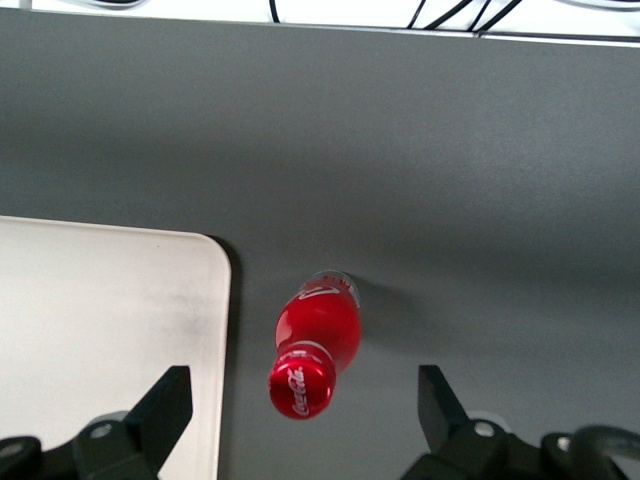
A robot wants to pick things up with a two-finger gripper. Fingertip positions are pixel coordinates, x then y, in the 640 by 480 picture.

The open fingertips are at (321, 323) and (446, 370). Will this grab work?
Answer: No

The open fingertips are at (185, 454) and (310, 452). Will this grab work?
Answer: No

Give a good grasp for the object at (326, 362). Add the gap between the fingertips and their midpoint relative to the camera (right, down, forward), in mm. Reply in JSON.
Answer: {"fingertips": [[258, 346], [357, 375]], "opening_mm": 50, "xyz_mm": [-8, 58, 187]}

